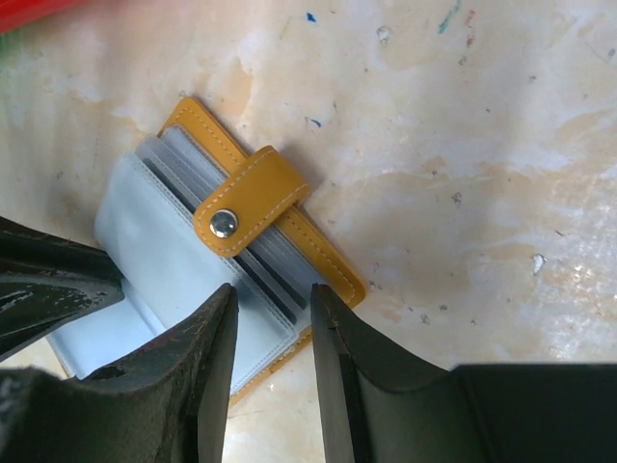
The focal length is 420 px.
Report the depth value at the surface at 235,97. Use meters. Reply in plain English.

The distance from the camera to the surface at 235,97 is 0.157 m.

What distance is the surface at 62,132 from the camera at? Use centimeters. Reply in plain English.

Relative to the camera, the surface at 62,132 sits at a depth of 19.8 cm.

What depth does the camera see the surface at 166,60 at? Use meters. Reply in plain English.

Measured from the camera, the surface at 166,60 is 0.165 m away.

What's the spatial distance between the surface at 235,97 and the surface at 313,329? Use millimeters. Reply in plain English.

Going straight from the surface at 235,97 to the surface at 313,329 covers 90 mm.

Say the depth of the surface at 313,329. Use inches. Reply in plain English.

The surface at 313,329 sits 5.3 in from the camera.

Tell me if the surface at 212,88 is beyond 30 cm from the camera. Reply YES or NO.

NO.

